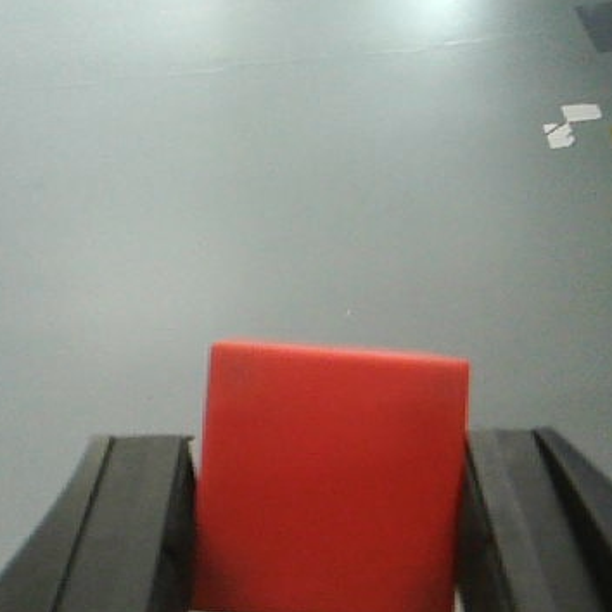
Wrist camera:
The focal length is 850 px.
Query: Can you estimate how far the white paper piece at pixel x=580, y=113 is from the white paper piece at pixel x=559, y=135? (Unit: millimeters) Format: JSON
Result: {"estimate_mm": 78}
